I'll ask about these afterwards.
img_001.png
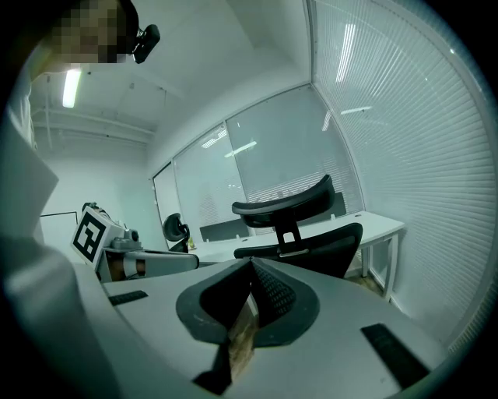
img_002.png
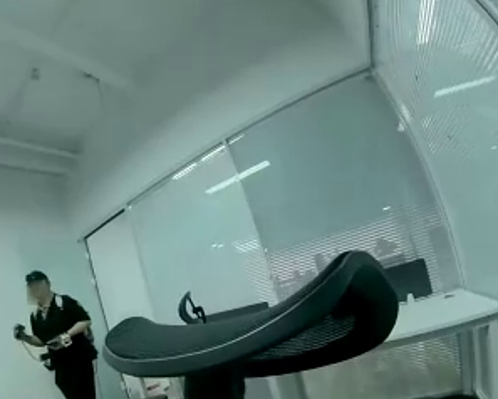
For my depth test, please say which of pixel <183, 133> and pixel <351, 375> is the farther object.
pixel <183, 133>
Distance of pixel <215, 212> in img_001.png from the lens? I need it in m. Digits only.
1.66
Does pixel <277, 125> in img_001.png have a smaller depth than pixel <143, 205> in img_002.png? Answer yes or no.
yes
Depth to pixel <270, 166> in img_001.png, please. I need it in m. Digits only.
1.33
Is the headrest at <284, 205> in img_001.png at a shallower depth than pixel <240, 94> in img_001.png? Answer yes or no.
yes
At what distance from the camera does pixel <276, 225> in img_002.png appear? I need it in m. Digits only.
1.99
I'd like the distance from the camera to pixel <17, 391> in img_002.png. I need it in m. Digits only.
1.36
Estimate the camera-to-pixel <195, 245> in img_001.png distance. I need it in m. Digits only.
1.65
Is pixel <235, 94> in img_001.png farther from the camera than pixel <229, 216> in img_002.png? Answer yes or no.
no
